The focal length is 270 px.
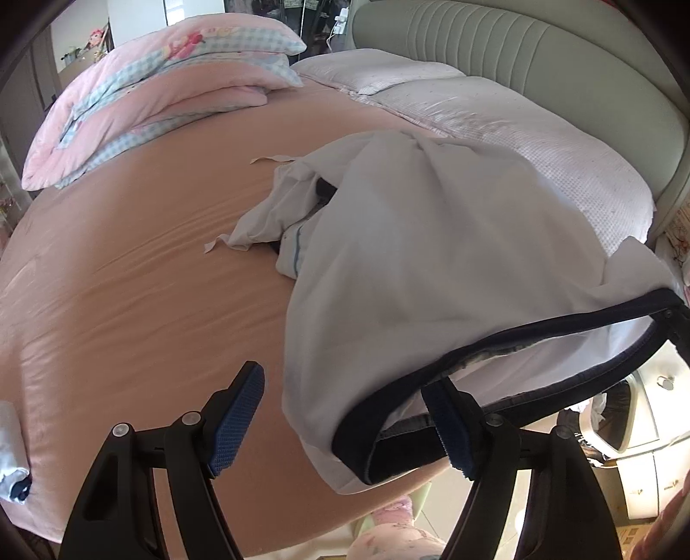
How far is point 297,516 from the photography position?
0.131 metres

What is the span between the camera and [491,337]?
0.091 meters

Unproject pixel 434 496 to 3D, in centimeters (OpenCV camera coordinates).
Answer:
(20.9, 45.1, 44.5)

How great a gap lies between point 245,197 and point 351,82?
0.557 meters

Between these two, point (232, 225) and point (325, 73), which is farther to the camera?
point (325, 73)

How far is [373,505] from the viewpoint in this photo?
0.137 metres

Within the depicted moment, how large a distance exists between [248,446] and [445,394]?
0.145 metres

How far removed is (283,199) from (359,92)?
55.4 cm

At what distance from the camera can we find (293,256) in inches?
8.43

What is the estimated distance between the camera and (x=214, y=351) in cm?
19.8

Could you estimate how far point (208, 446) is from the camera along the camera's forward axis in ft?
0.206

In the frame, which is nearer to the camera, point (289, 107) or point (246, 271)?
point (246, 271)

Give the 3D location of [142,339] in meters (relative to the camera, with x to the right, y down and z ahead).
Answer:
(-0.193, 0.043, 0.203)

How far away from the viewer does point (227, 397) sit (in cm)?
8.3

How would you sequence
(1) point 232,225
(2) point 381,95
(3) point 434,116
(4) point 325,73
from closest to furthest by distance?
1. (1) point 232,225
2. (3) point 434,116
3. (2) point 381,95
4. (4) point 325,73

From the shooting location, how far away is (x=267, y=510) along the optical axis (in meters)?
0.133

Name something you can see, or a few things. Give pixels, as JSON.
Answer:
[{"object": "white garment", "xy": [410, 241]}]

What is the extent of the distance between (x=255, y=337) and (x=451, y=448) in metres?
0.171
